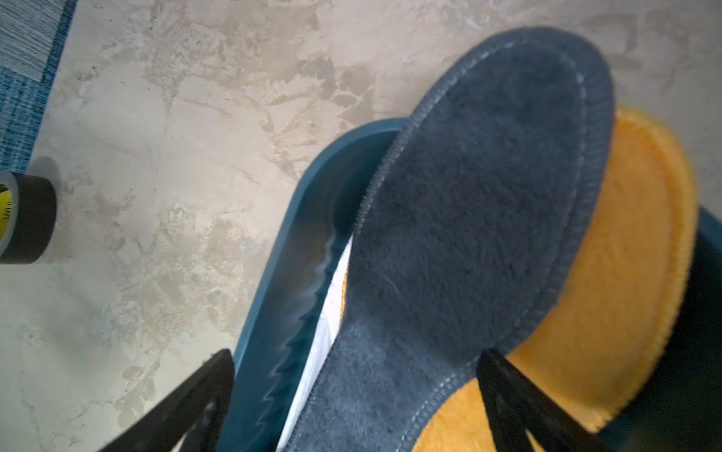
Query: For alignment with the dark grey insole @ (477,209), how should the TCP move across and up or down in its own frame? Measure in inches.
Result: right: 1.8 / up: 2.0
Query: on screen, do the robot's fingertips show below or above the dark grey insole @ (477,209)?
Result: below
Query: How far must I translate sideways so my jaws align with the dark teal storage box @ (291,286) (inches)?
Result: left: 1.5
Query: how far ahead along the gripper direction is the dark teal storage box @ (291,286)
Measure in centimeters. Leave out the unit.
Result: 5.0
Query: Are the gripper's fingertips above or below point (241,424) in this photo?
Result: above
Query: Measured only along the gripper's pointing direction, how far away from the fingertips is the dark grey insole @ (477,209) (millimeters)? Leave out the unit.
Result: 26
